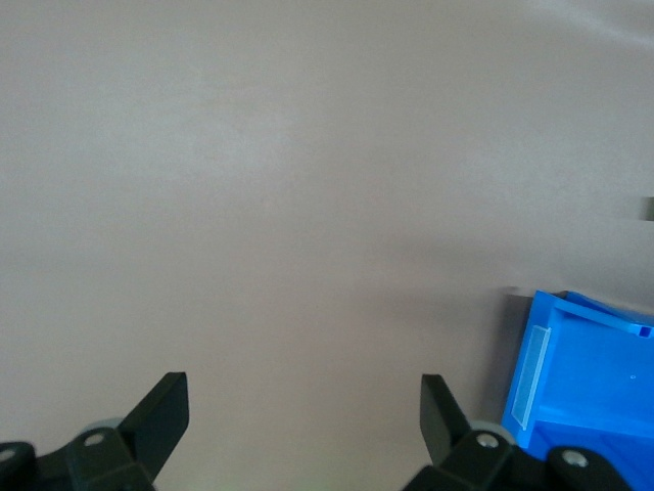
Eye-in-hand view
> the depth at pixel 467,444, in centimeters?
10.6 centimeters
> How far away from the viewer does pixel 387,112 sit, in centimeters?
55.1 centimeters
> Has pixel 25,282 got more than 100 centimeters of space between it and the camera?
no
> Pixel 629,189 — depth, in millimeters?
562 millimeters
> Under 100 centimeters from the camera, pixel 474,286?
yes
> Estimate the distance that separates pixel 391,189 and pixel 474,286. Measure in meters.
0.188 meters
